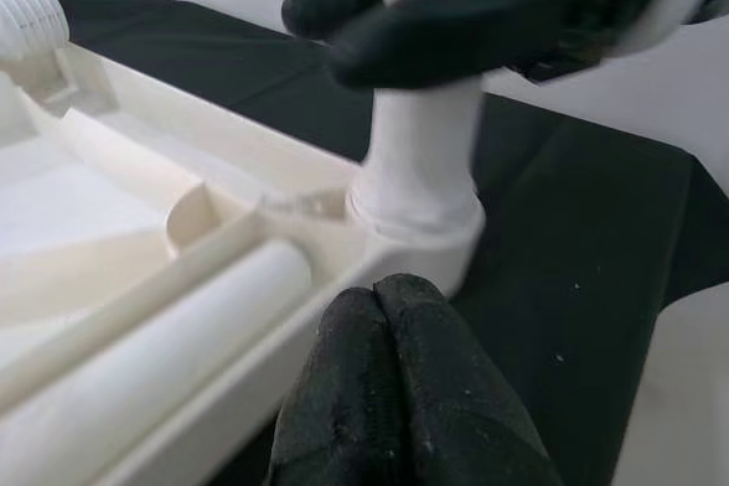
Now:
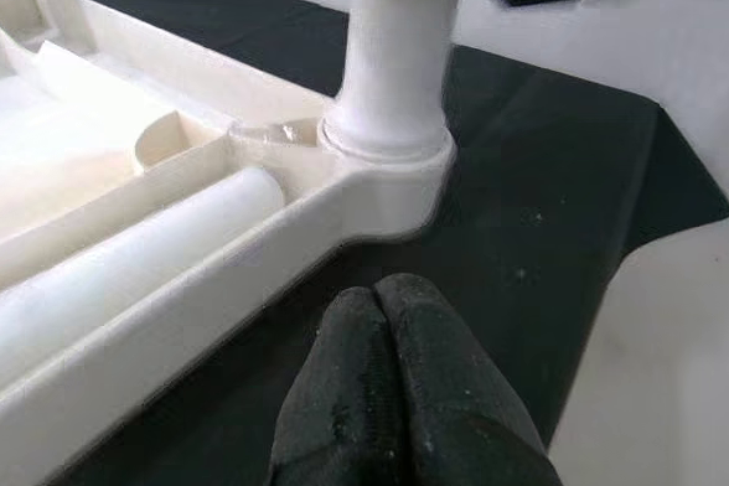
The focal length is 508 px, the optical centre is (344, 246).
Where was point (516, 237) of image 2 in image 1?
[552, 309]
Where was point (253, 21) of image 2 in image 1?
[277, 70]
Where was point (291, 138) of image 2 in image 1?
[321, 211]
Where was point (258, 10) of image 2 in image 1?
[281, 58]
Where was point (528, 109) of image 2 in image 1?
[558, 163]
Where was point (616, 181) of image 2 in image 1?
[654, 244]
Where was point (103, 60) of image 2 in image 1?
[129, 115]
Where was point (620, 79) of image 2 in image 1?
[652, 131]
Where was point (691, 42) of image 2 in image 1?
[727, 95]
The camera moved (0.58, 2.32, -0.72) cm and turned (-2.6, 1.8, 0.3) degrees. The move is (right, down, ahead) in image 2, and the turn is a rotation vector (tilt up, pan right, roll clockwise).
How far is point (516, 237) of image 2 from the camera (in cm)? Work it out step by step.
Same point in image 1: (552, 309)
Lens distortion: small
Corrected for the turn = (552, 309) rotated by (2.6, -1.8, -0.3) degrees = (533, 284)
Disparity in y = 284 - 237 = 47 px
Pixels from centre = 284 - 246 = 38 px
Depth = (focal length * move down - pixels from centre * move ahead) / disparity = (508 * 2.32 - 38 * (-0.72)) / 47 = (1178.56 - (-27.36)) / 47 = 1205.92 / 47 = 25.7 cm
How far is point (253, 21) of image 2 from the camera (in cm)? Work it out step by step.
Same point in image 1: (277, 70)
Lens distortion: small
Corrected for the turn = (277, 70) rotated by (2.6, -1.8, -0.3) degrees = (258, 43)
Disparity in y = 43 - 21 = 22 px
Pixels from centre = 43 - 246 = -203 px
Depth = (focal length * move down - pixels from centre * move ahead) / disparity = (508 * 2.32 - (-203) * (-0.72)) / 22 = (1178.56 - 146.16) / 22 = 1032.4 / 22 = 46.9 cm
